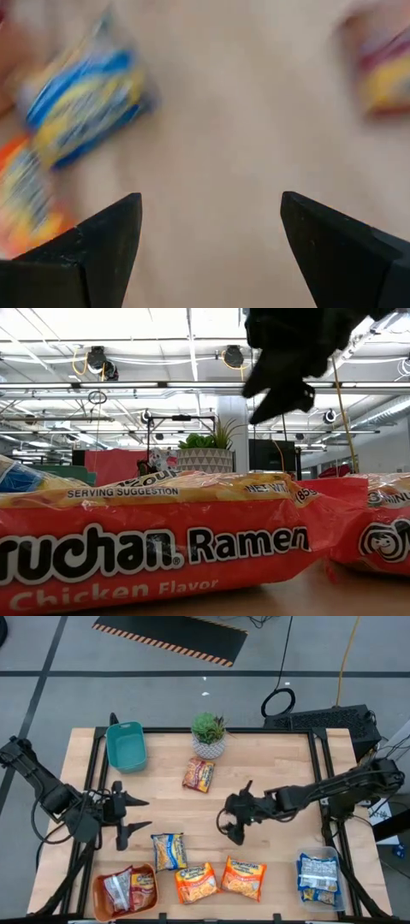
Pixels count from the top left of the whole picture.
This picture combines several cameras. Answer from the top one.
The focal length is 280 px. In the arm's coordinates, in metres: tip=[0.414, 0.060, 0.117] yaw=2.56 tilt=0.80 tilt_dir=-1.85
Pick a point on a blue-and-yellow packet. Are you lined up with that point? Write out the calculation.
Blue-and-yellow packet: at (85, 108)
Where the gripper would land, going straight down: (242, 236)
Error right in the picture ≈ -0.130 m
Error up in the picture ≈ 0.113 m
Picture right, in the arm's axes = (cos(yaw), sin(yaw)) = (cos(2.56), sin(2.56)) = (-0.836, 0.549)
Picture up, in the arm's axes = (-sin(yaw), cos(yaw)) = (-0.549, -0.836)
Move = error right × picture right + error up × picture up = -0.130 × (-0.836, 0.549) + 0.113 × (-0.549, -0.836) = (0.047, -0.166) m
New position = tip + move = (0.414, 0.060) + (0.047, -0.166) = (0.461, -0.106) m
Distance to move = √(0.047² + (-0.166)²) = 0.173 m
Lined up (within 0.02 m)? 0.173 ≥ 0.02, so no
